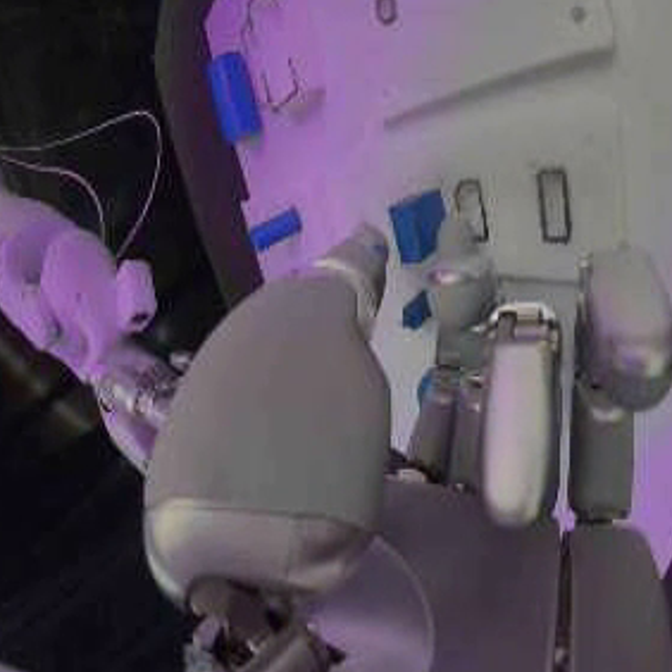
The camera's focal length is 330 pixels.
From the camera's viewpoint, is the point at (334, 65) closer in than the point at (573, 84)?
No
I'd like to know how much farther the point at (275, 239) is than the point at (527, 91) from where the camera is. Answer in cm. No need to be exact.
~14 cm
What is the distance between the camera and the point at (637, 3)? Answer in cm. No need to be exact.
~5 cm
camera to the point at (635, 187) distance pls
Answer in cm. No need to be exact.
~7 cm
How far does the point at (575, 108) lie from the point of view of this shot? Answer in cm. No need to be exact.
~8 cm
What is the direct line distance between the point at (527, 91) and the point at (635, 187)? Answer in cm. No need to be exact.
~5 cm
